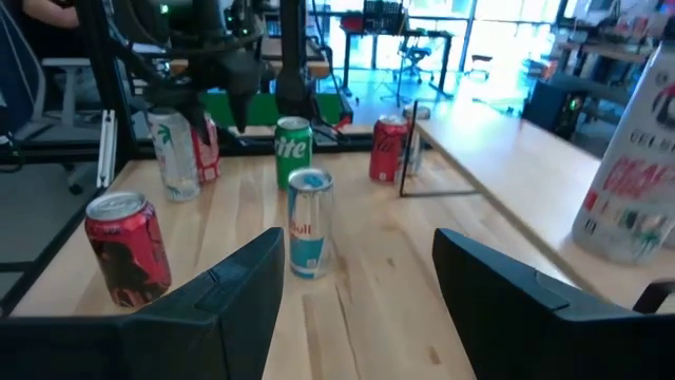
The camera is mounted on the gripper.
From the camera's view, which of right or left makes the statement 'the red can @ column 120, row 222 lies to the ___ of the white can @ column 624, row 222' untrue?
[a] right [b] left
-> a
Seen through the front of a slide of this image, which side holds the red can @ column 120, row 222, right or left?
[a] left [b] right
-> a
